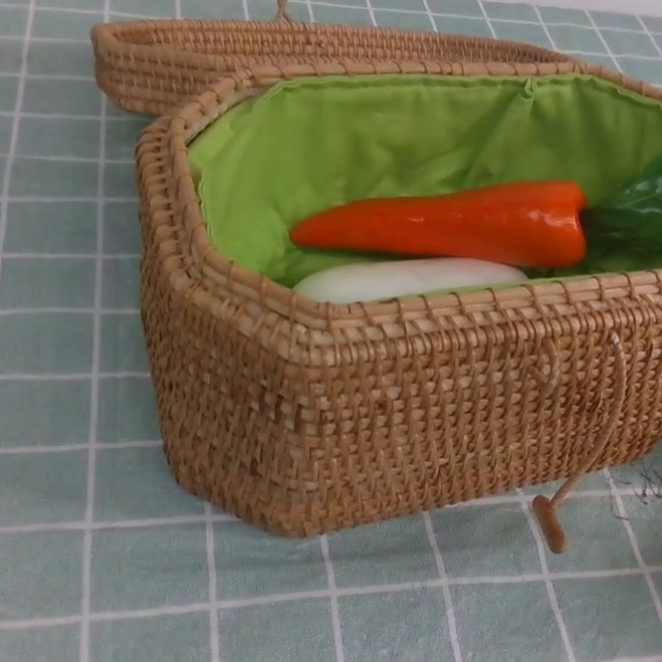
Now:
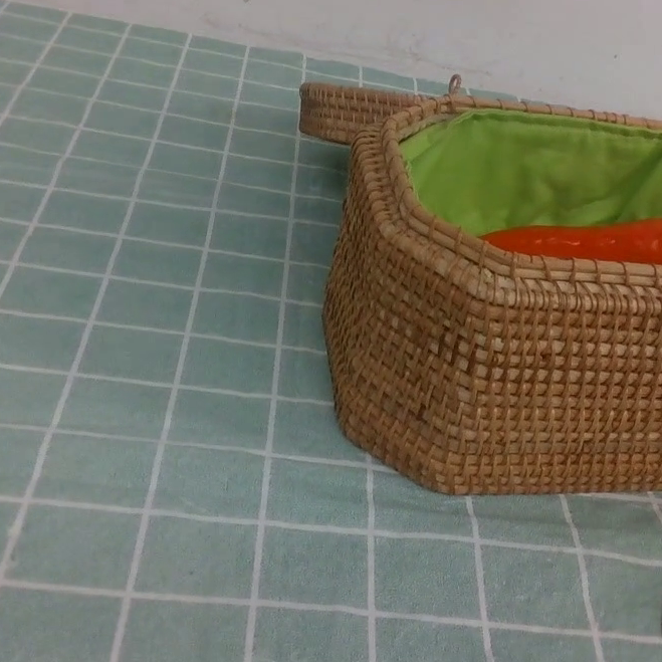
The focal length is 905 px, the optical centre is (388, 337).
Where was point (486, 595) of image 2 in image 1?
[345, 657]
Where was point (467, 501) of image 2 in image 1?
[322, 541]
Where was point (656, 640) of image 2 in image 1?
out of view
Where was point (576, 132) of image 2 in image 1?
[406, 91]
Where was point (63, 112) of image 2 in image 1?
out of view
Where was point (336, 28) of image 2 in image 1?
out of view
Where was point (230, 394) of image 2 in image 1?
[41, 449]
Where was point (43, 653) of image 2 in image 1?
out of view
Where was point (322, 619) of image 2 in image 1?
out of view
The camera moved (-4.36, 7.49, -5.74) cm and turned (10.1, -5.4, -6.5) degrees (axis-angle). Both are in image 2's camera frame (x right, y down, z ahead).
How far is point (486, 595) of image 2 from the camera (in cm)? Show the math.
Match in image 1: (345, 657)
Lens distortion: small
Without the rotation = (345, 657) rotated by (-10.1, 5.4, 6.5) degrees = (382, 847)
Shift in y = 847 − 595 = 252 px
Pixels from centre = 847 − 337 = 510 px
Depth = (focal length × move down − pixels from centre × move ahead) ÷ shift = (905 × 7.49 − 510 × (-5.74)) ÷ 252 = (6778.45 − (-2927.4)) ÷ 252 = 9705.85 ÷ 252 = 38.5 cm
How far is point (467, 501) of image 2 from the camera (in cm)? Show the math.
Match in image 1: (322, 541)
Lens distortion: small
Without the rotation = (322, 541) rotated by (-10.1, 5.4, 6.5) degrees = (373, 712)
Shift in y = 712 − 501 = 211 px
Pixels from centre = 712 − 337 = 375 px
Depth = (focal length × move down − pixels from centre × move ahead) ÷ shift = (905 × 7.49 − 375 × (-5.74)) ÷ 211 = (6778.45 − (-2152.5)) ÷ 211 = 8930.95 ÷ 211 = 42.3 cm
